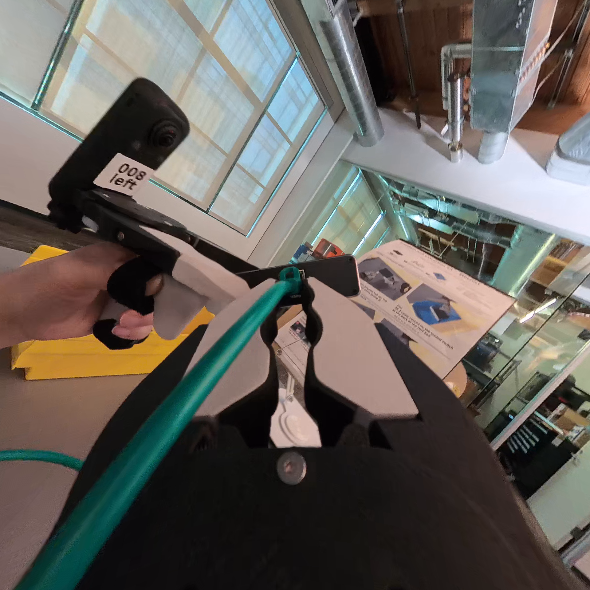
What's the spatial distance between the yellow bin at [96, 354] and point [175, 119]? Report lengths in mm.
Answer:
340
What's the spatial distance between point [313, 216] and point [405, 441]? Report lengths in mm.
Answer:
3945
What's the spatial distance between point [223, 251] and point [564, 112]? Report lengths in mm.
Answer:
3571
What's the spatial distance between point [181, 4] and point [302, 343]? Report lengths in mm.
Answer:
3036
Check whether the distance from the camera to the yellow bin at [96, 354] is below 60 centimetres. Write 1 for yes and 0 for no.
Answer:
1
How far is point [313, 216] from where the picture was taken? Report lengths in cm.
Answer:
379.3
